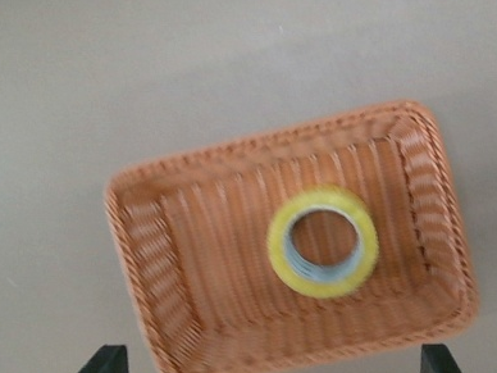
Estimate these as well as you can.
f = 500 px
Prompt: find the forward offset of the roll seen at x=324, y=240 from the fingertips along the tool axis
Use a full sentence.
Response: In the pointing direction, the distance still to close between the jaws and the roll seen at x=324, y=240 is 389 mm.

Prompt: What lateral offset do the fingertips have to make up to be aligned with the roll seen at x=324, y=240? Use a full sentence.
Response: The arm's lateral step to align the jaws with the roll seen at x=324, y=240 is 29 mm to the right.

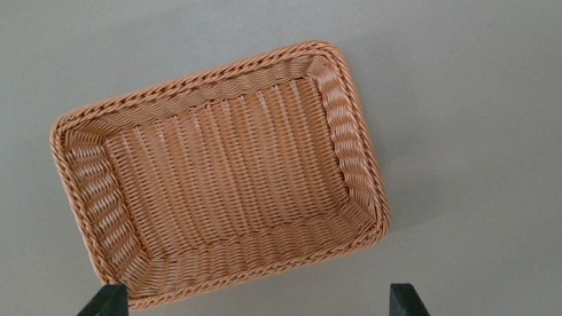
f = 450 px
Prompt: find the forward offset of the brown basket seen at x=193, y=81 from the fingertips along the tool axis
Use a full sentence.
Response: In the pointing direction, the distance still to close between the jaws and the brown basket seen at x=193, y=81 is 330 mm.

Prompt: What lateral offset do the fingertips have to make up to be aligned with the brown basket seen at x=193, y=81? Use a full sentence.
Response: The arm's lateral step to align the jaws with the brown basket seen at x=193, y=81 is 94 mm to the left.

